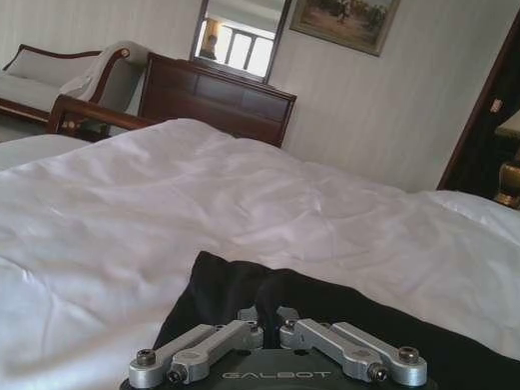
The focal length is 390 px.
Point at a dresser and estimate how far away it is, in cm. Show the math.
Pixel: (183, 89)
Endpoints: (143, 85), (290, 116)
Span in pixels = √((290 - 143)² + (116 - 85)²) = 150 px
Physical span ≈ 115.3 cm
Depth = focal length × physical span / span in pixels = 390 × 115.3 / 150 = 299.8 cm
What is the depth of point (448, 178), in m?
3.540
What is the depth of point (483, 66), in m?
3.349
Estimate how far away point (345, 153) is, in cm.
360.6
